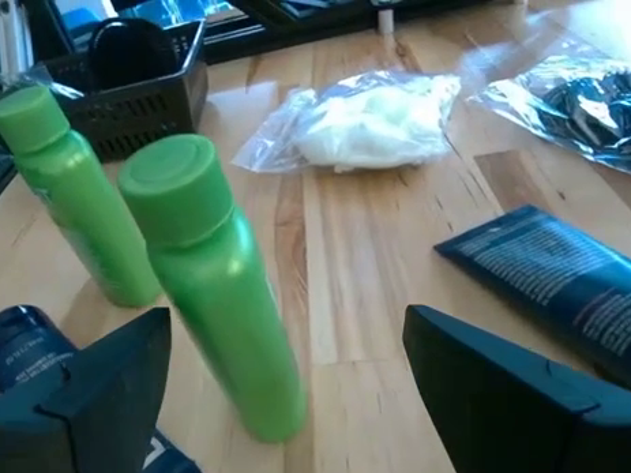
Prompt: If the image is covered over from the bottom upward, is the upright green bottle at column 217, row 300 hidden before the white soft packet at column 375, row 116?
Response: Yes

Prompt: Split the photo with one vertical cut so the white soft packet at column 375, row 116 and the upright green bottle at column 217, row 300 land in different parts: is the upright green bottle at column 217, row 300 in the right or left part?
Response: Left

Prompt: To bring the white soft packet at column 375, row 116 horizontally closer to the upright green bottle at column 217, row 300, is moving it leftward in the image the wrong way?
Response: No

